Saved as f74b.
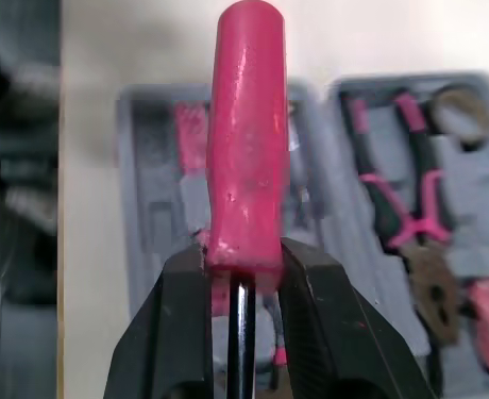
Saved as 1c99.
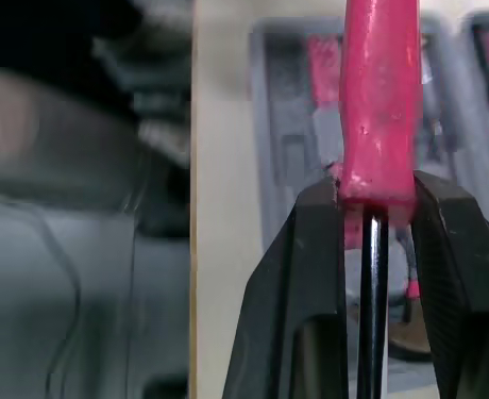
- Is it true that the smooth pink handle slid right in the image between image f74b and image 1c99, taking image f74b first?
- yes
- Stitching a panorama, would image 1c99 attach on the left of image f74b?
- yes
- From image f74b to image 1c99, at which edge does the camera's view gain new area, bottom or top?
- bottom
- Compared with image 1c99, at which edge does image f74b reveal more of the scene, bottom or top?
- top
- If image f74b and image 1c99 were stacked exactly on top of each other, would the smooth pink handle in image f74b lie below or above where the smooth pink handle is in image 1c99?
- below
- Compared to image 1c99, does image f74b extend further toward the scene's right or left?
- right
